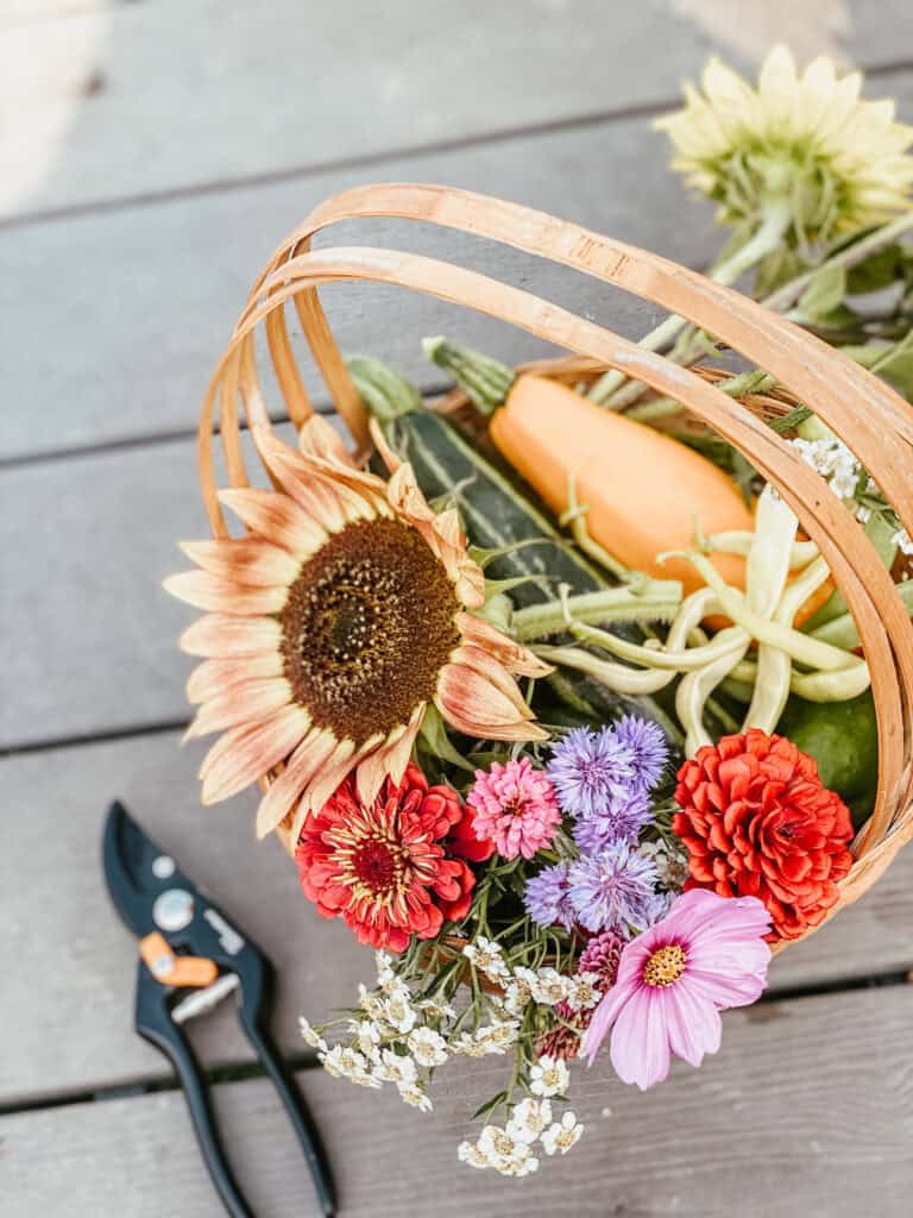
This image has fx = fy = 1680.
Which is closer: the vegetable in basket at (511, 527), the white flower cluster at (446, 1033)? the white flower cluster
How wide is the peach sunflower at (340, 632), so I know how far to open the claw, in inches? Roughly is fine. ~6 inches
What's the actual width across the white flower cluster at (446, 1033), in inches? Roughly is fine. ~4 inches
How far is the green bean at (763, 626) from where the picture was taken, in inches? Roughly is fine. ~26 inches
